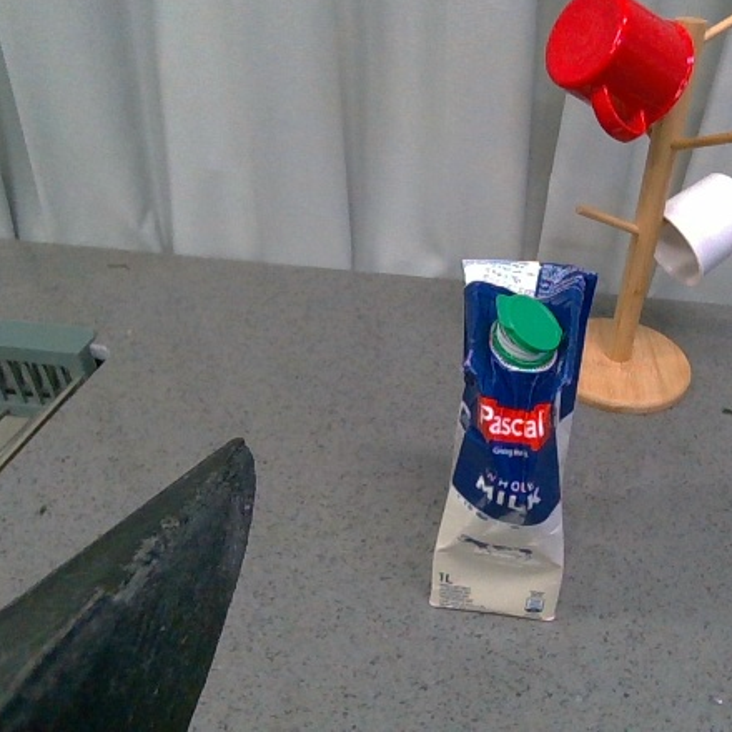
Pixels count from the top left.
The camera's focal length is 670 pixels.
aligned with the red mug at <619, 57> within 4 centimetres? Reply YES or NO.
NO.

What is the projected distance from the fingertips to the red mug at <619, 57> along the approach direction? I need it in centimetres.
35.0 centimetres.

